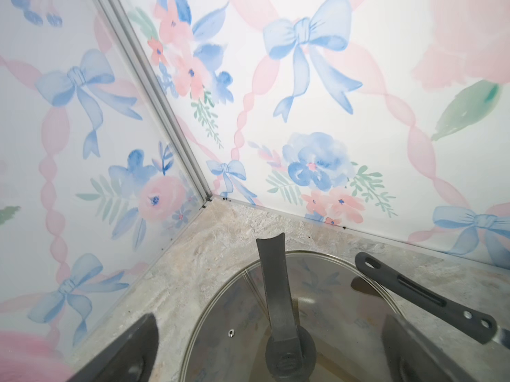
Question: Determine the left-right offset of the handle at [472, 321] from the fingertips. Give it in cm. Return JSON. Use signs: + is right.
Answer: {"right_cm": 24.3}

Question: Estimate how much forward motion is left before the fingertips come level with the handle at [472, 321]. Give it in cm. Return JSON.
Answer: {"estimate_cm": 13.0}

